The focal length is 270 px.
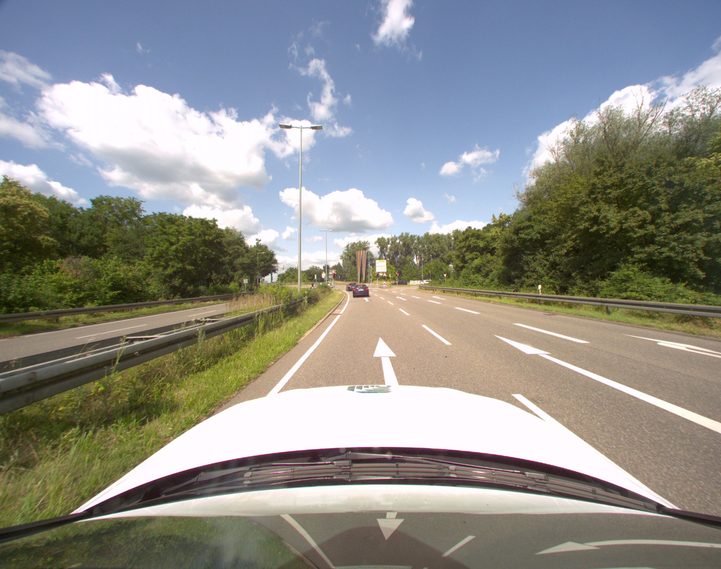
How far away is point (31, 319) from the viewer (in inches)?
441

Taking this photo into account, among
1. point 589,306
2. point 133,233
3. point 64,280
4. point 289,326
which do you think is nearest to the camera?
point 289,326

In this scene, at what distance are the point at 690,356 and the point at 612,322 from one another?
16.2ft

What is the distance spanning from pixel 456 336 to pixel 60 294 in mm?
24863

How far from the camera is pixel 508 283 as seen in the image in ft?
77.7

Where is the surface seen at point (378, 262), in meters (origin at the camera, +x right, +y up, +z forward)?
(2.81, 4.24, 57.89)

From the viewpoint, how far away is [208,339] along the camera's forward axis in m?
5.28

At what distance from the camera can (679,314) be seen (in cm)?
864

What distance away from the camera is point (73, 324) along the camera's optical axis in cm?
1242

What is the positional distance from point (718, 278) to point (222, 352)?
66.2ft

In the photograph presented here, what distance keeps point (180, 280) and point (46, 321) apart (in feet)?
44.0

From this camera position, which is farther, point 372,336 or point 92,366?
point 372,336

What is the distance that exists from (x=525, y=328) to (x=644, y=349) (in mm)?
2804

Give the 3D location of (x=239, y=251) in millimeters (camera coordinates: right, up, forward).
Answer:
(-20071, 4971, 42912)

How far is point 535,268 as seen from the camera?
19.8 metres

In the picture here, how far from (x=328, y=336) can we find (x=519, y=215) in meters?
19.4

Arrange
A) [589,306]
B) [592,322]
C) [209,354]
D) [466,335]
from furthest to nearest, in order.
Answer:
1. [589,306]
2. [592,322]
3. [466,335]
4. [209,354]

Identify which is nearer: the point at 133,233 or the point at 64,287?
the point at 64,287

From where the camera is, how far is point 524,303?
15.5m

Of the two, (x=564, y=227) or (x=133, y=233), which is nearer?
(x=564, y=227)

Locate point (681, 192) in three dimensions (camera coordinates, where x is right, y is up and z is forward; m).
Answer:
(13.83, 3.92, 11.80)

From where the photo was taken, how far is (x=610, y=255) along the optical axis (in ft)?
46.7

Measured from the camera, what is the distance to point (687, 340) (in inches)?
266
